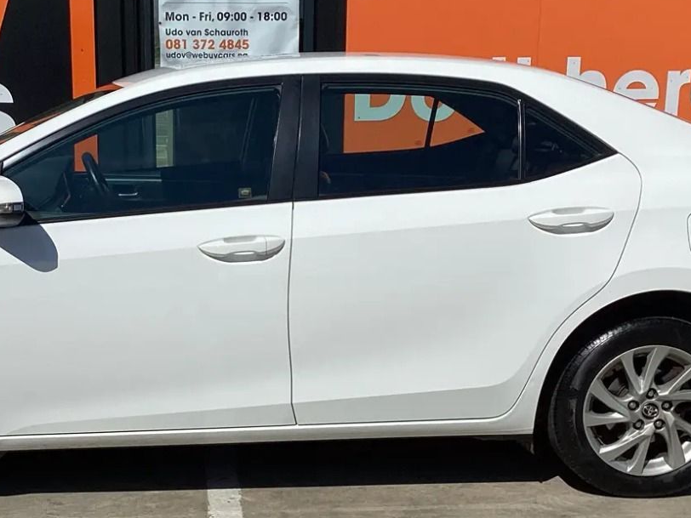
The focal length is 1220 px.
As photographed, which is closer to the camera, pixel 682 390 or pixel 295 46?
pixel 682 390

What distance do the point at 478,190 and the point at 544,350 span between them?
2.13 ft

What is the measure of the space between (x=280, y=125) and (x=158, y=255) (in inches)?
27.5

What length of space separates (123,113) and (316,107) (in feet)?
2.38

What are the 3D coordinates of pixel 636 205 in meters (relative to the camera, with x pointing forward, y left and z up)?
(4.69, -1.08, 0.19)

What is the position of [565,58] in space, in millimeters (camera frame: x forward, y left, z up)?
(7275, -1253, 1147)

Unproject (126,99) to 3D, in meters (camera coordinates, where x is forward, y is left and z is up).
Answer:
(4.55, 0.82, 0.60)

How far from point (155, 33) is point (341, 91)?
2.60 m

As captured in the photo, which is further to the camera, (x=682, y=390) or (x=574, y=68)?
(x=574, y=68)

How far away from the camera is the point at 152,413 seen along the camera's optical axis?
446 cm

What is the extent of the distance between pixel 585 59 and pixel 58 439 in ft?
13.7

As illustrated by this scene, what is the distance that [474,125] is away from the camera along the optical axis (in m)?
4.74

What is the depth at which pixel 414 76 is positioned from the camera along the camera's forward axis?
4.80 m

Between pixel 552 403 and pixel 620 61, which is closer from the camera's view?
pixel 552 403

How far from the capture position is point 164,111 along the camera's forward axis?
458cm

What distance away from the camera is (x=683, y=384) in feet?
15.7

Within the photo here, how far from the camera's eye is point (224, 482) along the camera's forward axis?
16.2 feet

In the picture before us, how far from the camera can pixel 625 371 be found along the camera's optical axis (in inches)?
187

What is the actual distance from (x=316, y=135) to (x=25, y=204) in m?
1.11

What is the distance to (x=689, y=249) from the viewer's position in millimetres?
4708

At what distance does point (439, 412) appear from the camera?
15.3 feet
